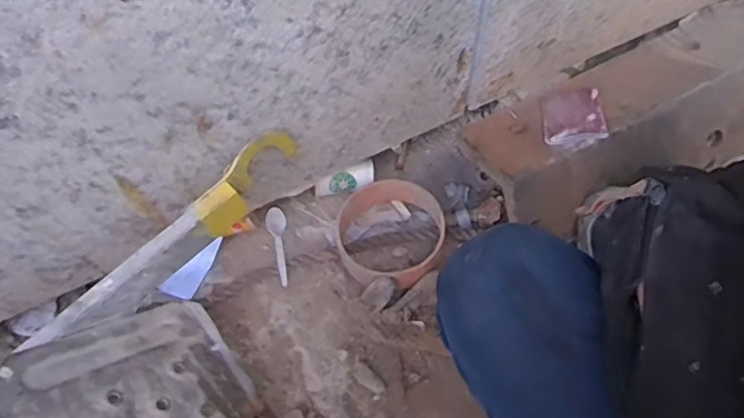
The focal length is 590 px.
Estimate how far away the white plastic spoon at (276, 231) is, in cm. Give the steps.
Opposite edges: (280, 209), (282, 286)
Actual size across the view: about 12.0 cm
Size in pixels = sqrt((282 - 280)^2 + (286 - 209)^2) = 77 px
Distance = focal length * actual size / size in pixels = 590 * 12.0 / 77 = 91.9 cm
